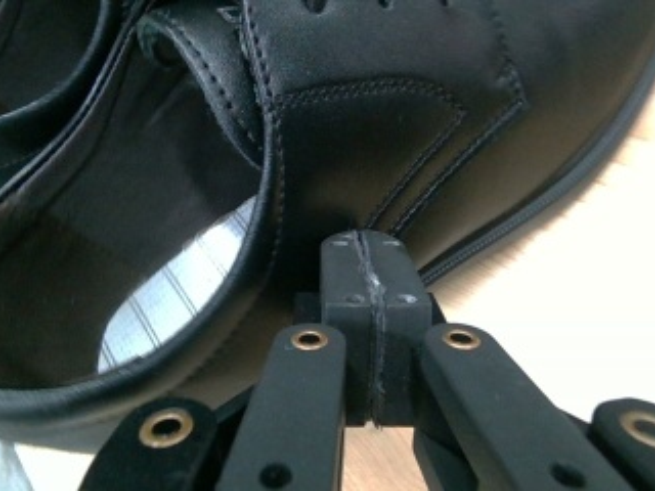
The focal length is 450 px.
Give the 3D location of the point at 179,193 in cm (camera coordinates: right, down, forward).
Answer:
(-5.9, -2.1, 17.6)

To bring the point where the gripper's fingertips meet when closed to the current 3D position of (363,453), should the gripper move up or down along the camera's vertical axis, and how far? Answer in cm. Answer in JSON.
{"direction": "down", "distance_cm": 5.7}

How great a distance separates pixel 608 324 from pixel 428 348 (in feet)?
0.304

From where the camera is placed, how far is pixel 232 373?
10.7 centimetres

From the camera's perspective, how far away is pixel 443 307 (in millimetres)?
149

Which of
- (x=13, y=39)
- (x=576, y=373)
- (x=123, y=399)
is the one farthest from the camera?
(x=13, y=39)

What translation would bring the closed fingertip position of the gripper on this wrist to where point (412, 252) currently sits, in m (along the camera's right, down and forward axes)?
(0.017, -0.006, 0.015)

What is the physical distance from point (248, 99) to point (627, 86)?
0.128 m

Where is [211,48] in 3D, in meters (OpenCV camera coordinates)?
(-0.023, -0.040, 0.090)

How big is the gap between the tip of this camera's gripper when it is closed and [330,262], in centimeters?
2.2

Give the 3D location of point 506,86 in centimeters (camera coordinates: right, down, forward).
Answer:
(4.5, -4.0, 11.1)

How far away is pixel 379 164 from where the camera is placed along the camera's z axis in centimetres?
10.0

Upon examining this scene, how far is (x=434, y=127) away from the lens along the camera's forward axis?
0.104 m

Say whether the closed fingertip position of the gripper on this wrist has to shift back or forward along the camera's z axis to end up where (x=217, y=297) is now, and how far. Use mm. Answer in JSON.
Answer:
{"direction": "back", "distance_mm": 20}

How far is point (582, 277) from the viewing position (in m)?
0.140

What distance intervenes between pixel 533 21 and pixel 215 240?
13.4 centimetres

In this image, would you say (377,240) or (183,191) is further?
(183,191)

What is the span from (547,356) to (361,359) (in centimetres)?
8.2

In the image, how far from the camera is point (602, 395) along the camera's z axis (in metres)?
0.127

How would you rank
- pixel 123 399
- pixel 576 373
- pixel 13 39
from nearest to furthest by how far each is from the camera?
pixel 123 399 → pixel 576 373 → pixel 13 39

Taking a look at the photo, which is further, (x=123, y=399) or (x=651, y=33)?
(x=651, y=33)

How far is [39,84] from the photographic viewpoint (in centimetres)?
18.1

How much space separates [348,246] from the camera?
0.097m

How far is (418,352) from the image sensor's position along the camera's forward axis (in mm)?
76

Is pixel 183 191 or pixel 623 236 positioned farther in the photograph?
pixel 183 191

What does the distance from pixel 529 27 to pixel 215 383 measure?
0.120m

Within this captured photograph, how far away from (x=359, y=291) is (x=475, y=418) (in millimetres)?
33
